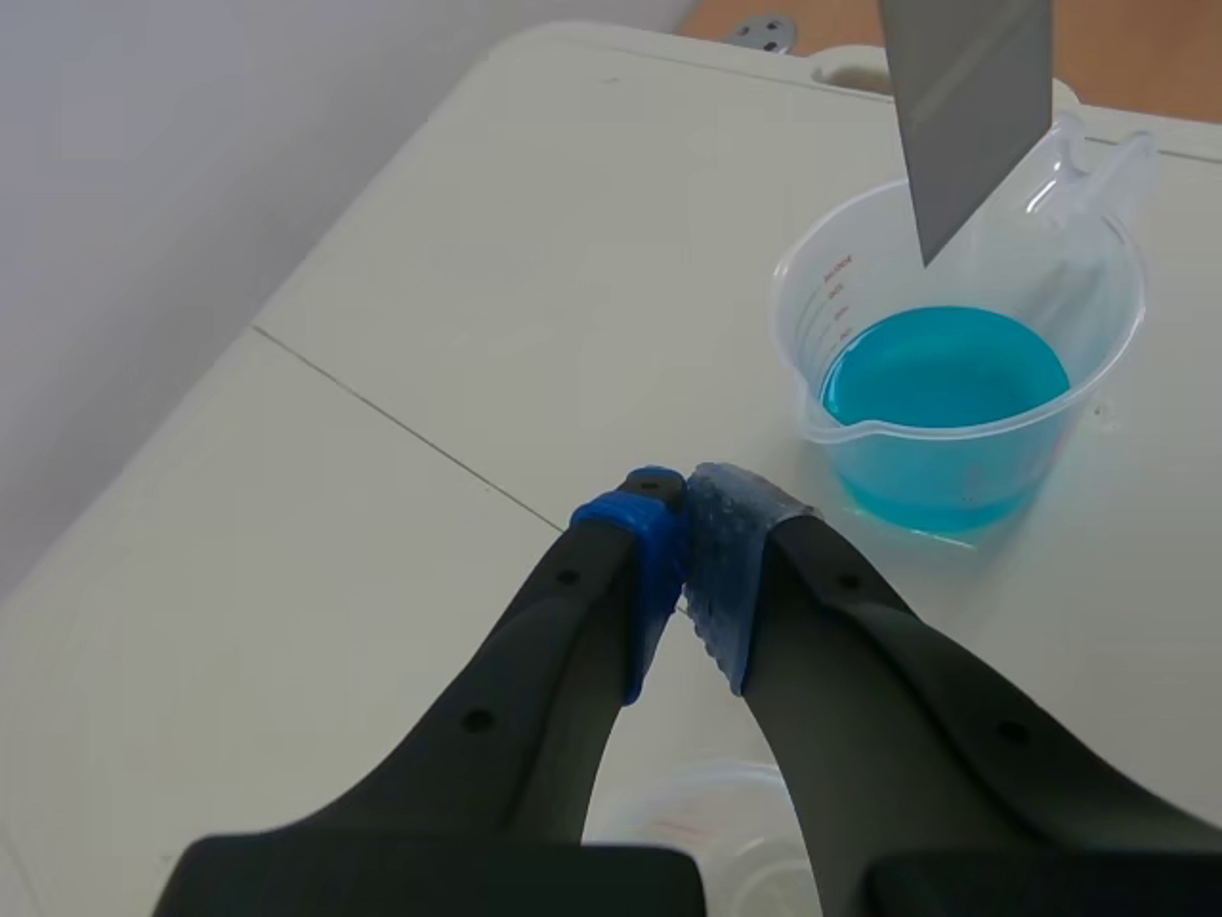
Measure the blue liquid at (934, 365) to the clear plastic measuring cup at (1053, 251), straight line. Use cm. about 5.5 cm
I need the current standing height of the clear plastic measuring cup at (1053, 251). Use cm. about 8.5 cm
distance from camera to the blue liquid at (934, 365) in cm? about 27.2 cm
